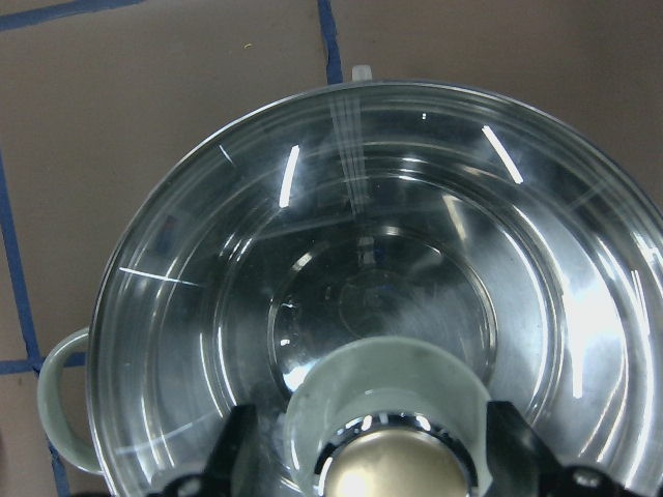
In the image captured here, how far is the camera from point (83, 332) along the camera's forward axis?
220mm

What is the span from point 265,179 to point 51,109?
0.206 m

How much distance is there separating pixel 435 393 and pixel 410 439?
22 mm

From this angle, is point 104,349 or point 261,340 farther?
point 261,340

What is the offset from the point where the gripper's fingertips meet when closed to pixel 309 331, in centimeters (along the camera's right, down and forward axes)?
(-2.8, -0.8, 12.6)

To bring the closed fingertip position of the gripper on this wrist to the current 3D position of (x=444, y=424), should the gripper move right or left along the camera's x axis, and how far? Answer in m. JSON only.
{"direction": "right", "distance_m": 0.021}

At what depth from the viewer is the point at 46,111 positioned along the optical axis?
1.071ft

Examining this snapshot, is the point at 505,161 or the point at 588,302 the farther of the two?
the point at 588,302

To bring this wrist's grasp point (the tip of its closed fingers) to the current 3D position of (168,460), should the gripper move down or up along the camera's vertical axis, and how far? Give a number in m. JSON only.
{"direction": "down", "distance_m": 0.034}

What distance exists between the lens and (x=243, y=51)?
1.026 feet

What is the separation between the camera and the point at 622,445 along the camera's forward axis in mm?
200

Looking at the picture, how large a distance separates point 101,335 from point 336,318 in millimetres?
132

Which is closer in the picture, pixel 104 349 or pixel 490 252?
pixel 104 349

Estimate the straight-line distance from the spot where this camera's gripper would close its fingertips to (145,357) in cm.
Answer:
10.7

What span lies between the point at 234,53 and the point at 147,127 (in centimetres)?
7.7

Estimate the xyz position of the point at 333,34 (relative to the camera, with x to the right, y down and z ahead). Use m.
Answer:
(-0.003, -0.136, 0.308)

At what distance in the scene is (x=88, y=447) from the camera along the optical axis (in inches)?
8.75

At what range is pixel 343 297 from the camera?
282mm

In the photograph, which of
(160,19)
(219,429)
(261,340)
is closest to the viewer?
(219,429)

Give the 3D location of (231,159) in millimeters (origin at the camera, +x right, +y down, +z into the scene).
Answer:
(-45, -36, 201)

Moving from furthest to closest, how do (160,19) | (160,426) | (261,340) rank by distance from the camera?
(160,19) → (261,340) → (160,426)

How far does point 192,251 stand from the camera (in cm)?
21.6

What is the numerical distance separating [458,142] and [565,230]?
0.060 metres

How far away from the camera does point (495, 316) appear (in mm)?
270

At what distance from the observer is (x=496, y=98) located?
179 mm

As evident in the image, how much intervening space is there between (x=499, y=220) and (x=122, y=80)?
0.259 meters

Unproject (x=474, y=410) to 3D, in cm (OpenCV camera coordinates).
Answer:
(4.3, 5.2, 15.2)
